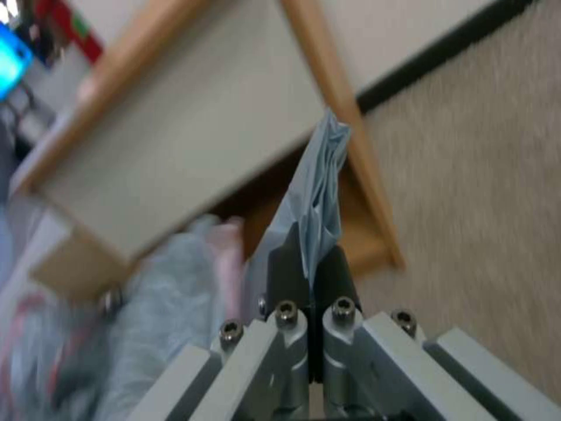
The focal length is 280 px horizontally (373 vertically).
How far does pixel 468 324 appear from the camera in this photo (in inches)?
15.85

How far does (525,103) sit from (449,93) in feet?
0.447

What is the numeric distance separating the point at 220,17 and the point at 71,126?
0.189 m

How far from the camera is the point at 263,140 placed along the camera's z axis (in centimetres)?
34.5

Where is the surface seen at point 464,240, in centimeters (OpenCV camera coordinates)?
(29.9, 3.5, 45.6)

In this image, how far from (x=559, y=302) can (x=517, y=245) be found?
73 millimetres

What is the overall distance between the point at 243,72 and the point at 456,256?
393 millimetres

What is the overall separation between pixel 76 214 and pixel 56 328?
13.67 inches

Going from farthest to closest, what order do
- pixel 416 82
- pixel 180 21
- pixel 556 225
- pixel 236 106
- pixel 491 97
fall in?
pixel 416 82 > pixel 491 97 > pixel 556 225 > pixel 236 106 > pixel 180 21

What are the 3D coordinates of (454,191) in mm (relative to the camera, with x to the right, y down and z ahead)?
(313, -26, 504)

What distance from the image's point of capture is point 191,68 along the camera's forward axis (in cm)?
28.9

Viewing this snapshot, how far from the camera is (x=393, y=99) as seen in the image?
68.6 cm

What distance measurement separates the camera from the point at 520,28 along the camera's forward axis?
0.569 m

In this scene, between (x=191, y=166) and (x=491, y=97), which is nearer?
(x=191, y=166)

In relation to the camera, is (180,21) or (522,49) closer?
(180,21)

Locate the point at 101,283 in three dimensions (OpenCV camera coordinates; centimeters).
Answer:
(-64.5, 19.6, 102.0)

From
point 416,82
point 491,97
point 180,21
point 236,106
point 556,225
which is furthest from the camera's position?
point 416,82

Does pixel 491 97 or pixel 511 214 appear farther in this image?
pixel 491 97

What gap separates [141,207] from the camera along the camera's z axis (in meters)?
0.403

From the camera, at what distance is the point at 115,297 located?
892mm

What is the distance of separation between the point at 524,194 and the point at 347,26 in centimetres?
40.2

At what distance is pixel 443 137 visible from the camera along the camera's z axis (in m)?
0.570

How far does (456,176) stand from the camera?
51.5 cm
